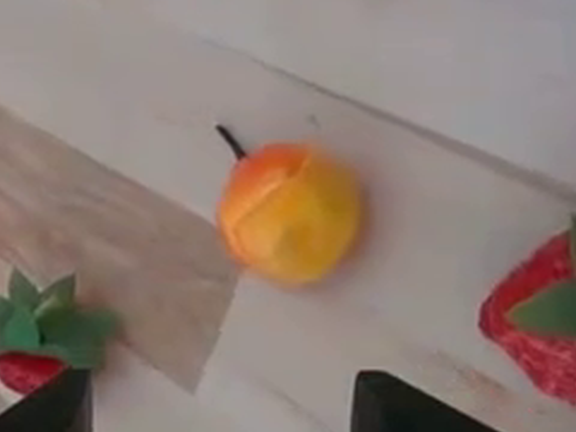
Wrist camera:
1. Work out how far pixel column 416, row 183 is from the camera's viewpoint. Report lengths in mm. Return JSON.
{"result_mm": 185}
2. Work out how far pixel column 498, row 56 is from the camera's viewpoint. Report lengths in mm. Return JSON.
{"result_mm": 177}
3. Work out how far pixel column 30, row 193 is from the camera's viewpoint. Report lengths in mm. Return JSON.
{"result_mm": 243}
4. Work out how far pixel column 162, row 224 is from the camera's viewpoint. Report lengths in mm. Return JSON.
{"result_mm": 219}
5. Work out how far pixel column 457, row 301 is from the camera's viewpoint. Report lengths in mm. Return JSON.
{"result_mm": 181}
